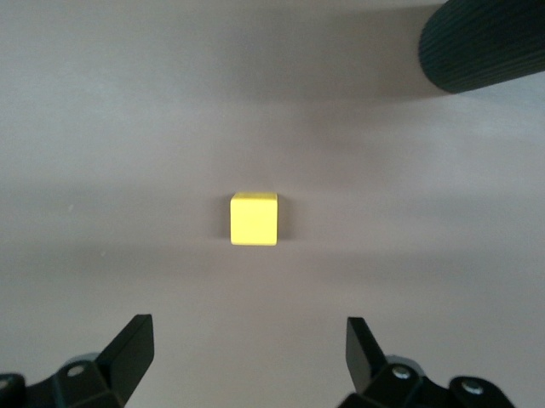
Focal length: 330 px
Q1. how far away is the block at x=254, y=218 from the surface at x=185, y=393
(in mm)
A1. About 283 millimeters

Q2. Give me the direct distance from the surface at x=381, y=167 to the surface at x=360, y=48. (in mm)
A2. About 134 millimeters

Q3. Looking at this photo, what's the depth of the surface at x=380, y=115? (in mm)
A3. About 373 millimeters

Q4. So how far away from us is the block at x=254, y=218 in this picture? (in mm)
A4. About 349 millimeters

